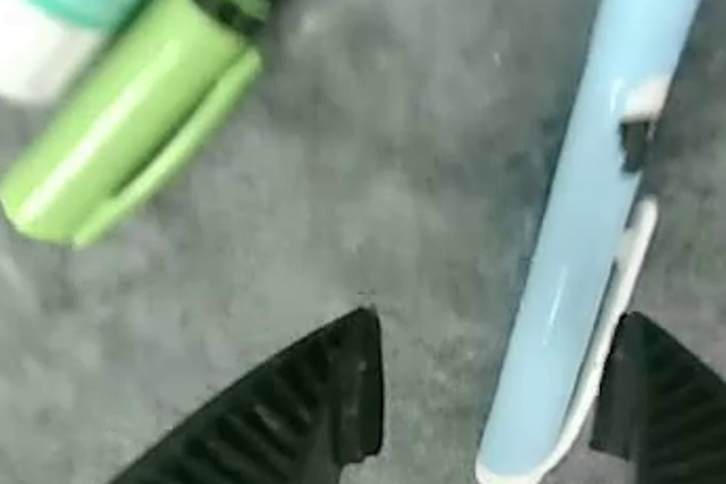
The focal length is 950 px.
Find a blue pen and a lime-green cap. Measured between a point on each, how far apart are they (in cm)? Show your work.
Blue pen: pixel (598, 224), depth ≈ 12.3 cm
Lime-green cap: pixel (173, 78), depth ≈ 11.4 cm
Gap in the image plane ≈ 5.5 cm
Depth gap = 12.3 - 11.4 = 0.9 cm
Distance = √(gap in the image plane² + depth gap²) = √(5.5² + 0.9²) = 5.6 cm
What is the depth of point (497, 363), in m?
0.14
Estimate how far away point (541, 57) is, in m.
0.12
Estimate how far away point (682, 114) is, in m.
0.13
